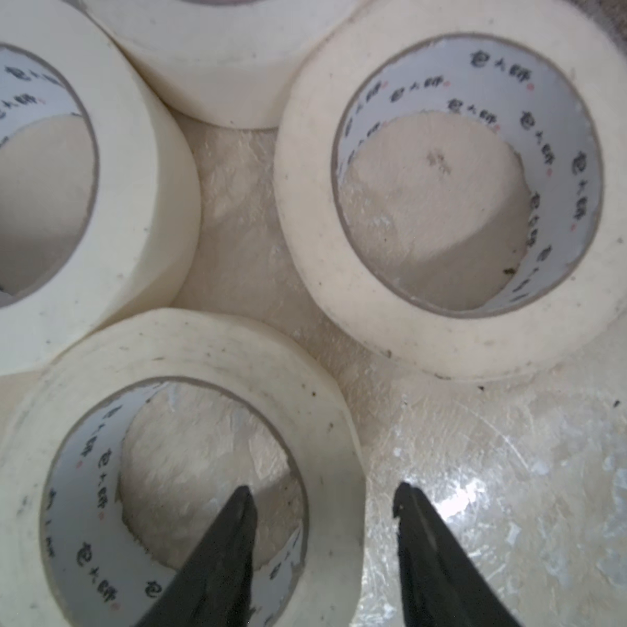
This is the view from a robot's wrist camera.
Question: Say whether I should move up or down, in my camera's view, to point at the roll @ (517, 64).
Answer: Up.

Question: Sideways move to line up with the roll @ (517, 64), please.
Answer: 5.9 cm to the right.

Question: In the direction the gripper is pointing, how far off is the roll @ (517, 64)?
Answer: 7.0 cm.

